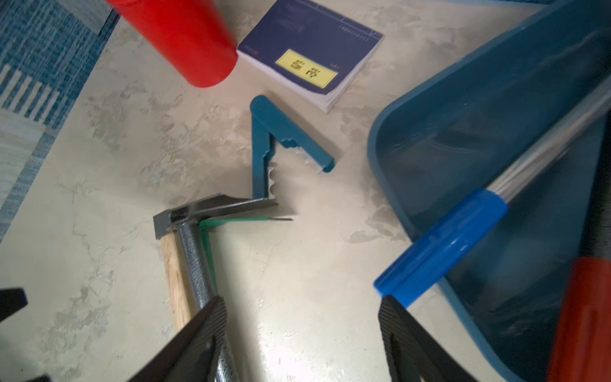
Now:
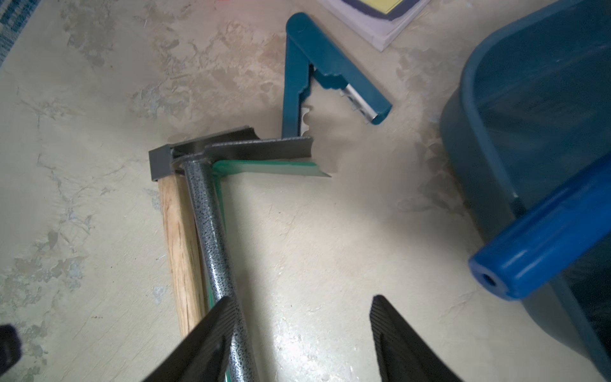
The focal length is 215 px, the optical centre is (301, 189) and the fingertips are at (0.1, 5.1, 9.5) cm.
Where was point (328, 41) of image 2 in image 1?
[282, 115]
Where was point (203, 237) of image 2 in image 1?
[193, 283]
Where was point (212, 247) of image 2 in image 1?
[200, 289]
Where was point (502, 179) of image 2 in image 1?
[401, 216]
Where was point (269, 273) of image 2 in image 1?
[252, 306]
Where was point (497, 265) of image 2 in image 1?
[382, 289]
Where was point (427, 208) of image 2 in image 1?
[374, 238]
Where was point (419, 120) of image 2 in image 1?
[362, 164]
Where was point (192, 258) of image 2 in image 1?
[189, 299]
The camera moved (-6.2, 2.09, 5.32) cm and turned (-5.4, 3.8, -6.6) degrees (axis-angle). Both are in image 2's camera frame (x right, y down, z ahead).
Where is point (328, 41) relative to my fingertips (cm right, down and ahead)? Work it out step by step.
Match in image 1: (282, 115)
Lens distortion: small
Without the rotation = (282, 115) rotated by (5.4, -3.8, 6.6) degrees = (277, 88)
Disparity in x = 277 - 328 = -51 px
Pixels from centre = 277 - 301 = -24 px
Depth = (focal length · move right - pixels from centre · move ahead) / disparity = (215 · (-6.2) - (-24) · 5.32) / (-51) = (-1333 - (-127.68)) / (-51) = -1205.32 / (-51) = 23.6 cm
Right of the camera ≈ 2.9 cm
Down from the camera ≈ -15.1 cm
Offset = (right, down, depth) - fingertips = (2.9, -15.1, 23.6) - (0.1, 5.1, 9.5) = (2.8, -20.2, 14.1) cm
If I closed now, would that point be between the fingertips? no
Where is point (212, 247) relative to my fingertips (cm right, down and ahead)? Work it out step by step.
Match in image 1: (200, 289)
Lens distortion: small
Without the rotation = (200, 289) rotated by (5.4, -3.8, 6.6) degrees = (176, 256)
Disparity in x = 176 - 212 = -36 px
Pixels from centre = 176 - 301 = -125 px
Depth = (focal length · move right - pixels from centre · move ahead) / disparity = (215 · (-6.2) - (-125) · 5.32) / (-36) = (-1333 - (-665)) / (-36) = -668 / (-36) = 18.6 cm
Right of the camera ≈ -7.7 cm
Down from the camera ≈ 4.7 cm
Offset = (right, down, depth) - fingertips = (-7.7, 4.7, 18.6) - (0.1, 5.1, 9.5) = (-7.8, -0.4, 9.1) cm
If I closed now, would that point be between the fingertips? no
